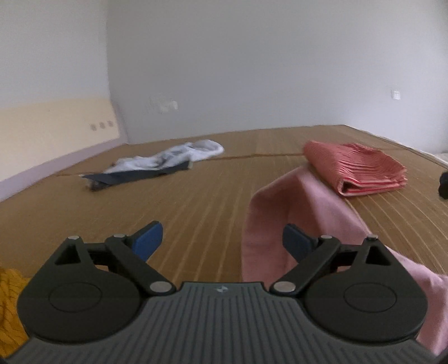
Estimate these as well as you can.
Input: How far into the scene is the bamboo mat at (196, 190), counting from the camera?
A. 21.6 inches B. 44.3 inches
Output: A. 21.6 inches
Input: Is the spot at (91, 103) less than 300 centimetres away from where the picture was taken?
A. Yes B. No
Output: A. Yes
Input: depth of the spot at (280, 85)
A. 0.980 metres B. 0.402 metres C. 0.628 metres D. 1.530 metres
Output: D. 1.530 metres
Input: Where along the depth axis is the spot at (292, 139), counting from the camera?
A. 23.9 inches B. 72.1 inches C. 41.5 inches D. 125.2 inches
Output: C. 41.5 inches
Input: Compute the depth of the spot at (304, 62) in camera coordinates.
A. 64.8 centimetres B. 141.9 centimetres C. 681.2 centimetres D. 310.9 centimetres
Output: B. 141.9 centimetres
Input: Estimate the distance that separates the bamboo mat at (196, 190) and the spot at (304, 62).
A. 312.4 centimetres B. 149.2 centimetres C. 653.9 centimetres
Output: B. 149.2 centimetres
